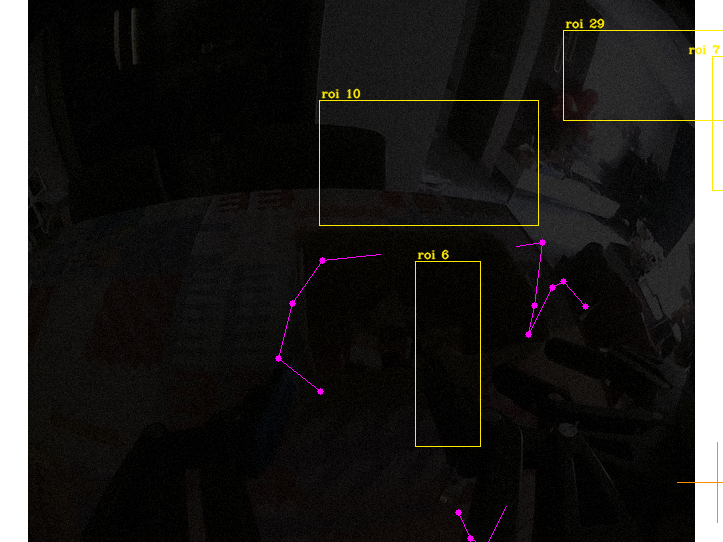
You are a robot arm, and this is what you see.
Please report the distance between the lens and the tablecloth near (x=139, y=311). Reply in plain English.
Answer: 33.4 centimetres.
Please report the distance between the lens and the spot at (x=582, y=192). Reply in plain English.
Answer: Estimated at 209.7 centimetres.
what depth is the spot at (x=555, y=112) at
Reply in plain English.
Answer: Close to 170.9 centimetres.
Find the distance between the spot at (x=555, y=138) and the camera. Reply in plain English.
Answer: That's 190.2 centimetres.
